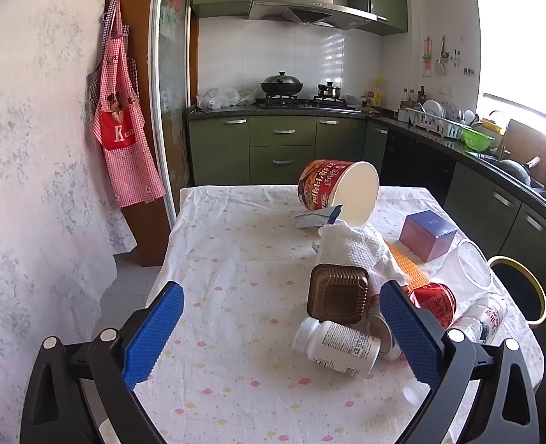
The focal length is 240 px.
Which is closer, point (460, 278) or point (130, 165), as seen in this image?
point (460, 278)

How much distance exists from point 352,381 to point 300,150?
1572 mm

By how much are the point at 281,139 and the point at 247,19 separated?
115.0 centimetres

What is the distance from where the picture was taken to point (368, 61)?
1.77 m

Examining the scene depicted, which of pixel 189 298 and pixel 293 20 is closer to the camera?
pixel 189 298

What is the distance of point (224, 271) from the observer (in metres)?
0.34

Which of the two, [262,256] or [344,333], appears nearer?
[344,333]

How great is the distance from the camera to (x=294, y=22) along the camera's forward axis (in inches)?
59.41

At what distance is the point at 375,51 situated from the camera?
1712mm

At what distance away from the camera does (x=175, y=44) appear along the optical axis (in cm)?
101.9

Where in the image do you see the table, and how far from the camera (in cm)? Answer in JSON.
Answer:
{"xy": [217, 273], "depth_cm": 33.9}

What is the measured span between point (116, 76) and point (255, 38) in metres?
1.35

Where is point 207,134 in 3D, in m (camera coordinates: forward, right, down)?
(1.466, -0.431, -0.575)

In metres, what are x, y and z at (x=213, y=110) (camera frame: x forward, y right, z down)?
(1.439, -0.397, -0.734)

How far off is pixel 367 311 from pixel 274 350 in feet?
0.39

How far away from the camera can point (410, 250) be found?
0.38 m

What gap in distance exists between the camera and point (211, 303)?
0.961 ft

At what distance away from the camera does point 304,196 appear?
0.42 meters
